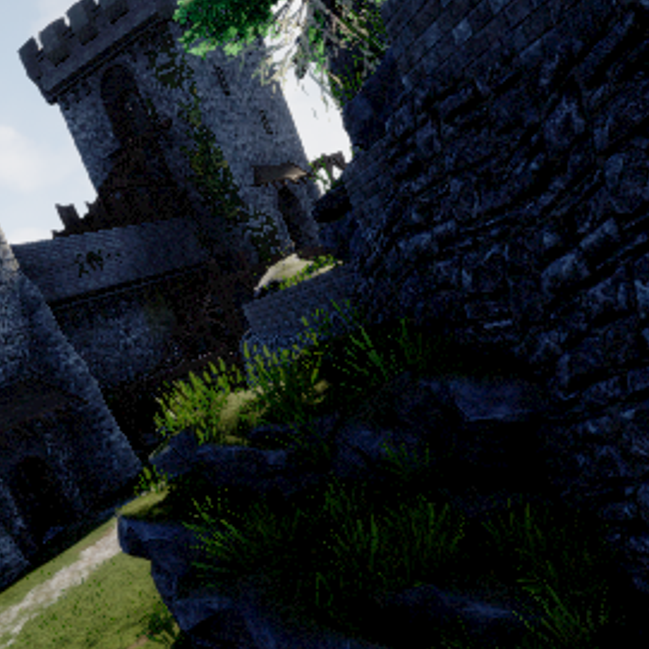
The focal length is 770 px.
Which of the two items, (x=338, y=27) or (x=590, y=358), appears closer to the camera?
(x=590, y=358)

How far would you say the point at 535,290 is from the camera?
7.32 metres

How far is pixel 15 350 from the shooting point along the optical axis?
27683 mm

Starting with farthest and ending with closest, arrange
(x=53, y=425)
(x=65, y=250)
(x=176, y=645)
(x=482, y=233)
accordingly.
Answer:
1. (x=65, y=250)
2. (x=53, y=425)
3. (x=176, y=645)
4. (x=482, y=233)

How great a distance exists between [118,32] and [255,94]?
8.63m

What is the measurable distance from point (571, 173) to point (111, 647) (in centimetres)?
1160

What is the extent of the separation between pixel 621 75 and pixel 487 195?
2223 mm

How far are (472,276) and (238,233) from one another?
3857 cm

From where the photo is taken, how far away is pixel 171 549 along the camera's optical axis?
9173mm

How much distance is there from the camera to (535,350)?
7.44 m

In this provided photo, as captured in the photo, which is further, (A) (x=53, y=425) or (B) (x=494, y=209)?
(A) (x=53, y=425)

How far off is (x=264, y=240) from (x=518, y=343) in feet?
129

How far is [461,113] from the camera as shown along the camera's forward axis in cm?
808

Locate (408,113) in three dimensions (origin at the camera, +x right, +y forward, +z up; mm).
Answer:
(941, 9160, 2285)

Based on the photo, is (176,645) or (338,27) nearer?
(176,645)

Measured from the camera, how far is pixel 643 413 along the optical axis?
5891 millimetres

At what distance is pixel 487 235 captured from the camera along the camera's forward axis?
8014 mm

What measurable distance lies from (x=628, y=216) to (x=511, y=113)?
1749mm

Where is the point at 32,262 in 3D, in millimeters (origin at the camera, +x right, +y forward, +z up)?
(-12164, 32737, 2353)

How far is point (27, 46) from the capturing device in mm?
49120

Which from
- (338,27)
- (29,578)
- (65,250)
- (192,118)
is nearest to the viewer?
(338,27)

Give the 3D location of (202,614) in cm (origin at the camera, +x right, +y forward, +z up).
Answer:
(-136, 806, -322)

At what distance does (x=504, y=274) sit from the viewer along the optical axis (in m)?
7.84
